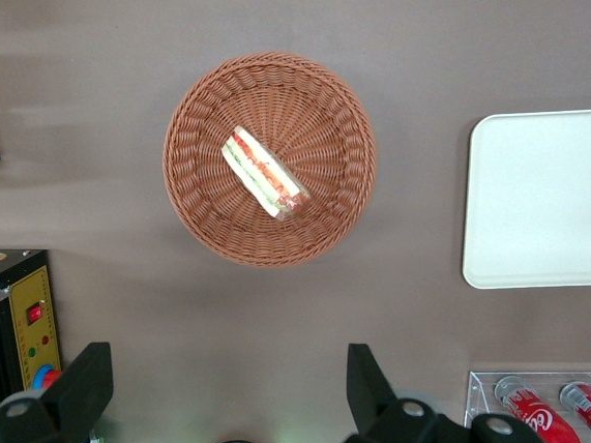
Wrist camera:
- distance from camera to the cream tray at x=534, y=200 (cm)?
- The z-distance from the camera to the cream tray at x=534, y=200 is 60 cm.
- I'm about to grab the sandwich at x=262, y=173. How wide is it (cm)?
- Measured across, the sandwich at x=262, y=173 comes to 5 cm.
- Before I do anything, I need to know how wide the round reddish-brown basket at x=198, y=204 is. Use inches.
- From the image, the width of the round reddish-brown basket at x=198, y=204 is estimated at 11 in.
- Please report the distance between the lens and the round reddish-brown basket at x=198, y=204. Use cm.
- Looking through the camera, the round reddish-brown basket at x=198, y=204 is about 60 cm away.
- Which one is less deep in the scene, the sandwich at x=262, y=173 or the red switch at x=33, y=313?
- Comparing how far the sandwich at x=262, y=173 and the red switch at x=33, y=313 are from the camera, the nearer is the sandwich.
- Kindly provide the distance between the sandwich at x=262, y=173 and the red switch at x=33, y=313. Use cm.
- The actual distance between the sandwich at x=262, y=173 and the red switch at x=33, y=313 is close to 42 cm.
